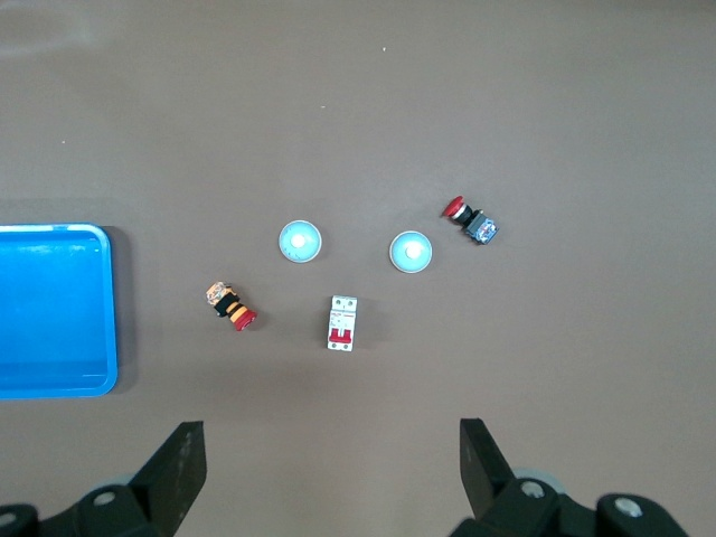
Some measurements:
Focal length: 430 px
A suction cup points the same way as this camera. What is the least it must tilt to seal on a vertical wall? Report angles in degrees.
87
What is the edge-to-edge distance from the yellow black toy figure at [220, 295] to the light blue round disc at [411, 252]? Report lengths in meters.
0.22
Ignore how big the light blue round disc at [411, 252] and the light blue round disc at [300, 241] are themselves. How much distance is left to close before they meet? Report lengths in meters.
0.10
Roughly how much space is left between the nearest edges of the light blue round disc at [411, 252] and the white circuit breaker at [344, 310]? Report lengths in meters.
0.08
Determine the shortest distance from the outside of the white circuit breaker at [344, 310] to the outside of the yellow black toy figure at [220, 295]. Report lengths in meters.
0.11
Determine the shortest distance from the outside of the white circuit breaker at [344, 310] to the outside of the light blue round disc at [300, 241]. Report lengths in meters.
0.06
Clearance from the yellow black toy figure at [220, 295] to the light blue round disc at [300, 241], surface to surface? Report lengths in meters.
0.09
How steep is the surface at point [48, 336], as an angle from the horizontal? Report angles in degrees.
0
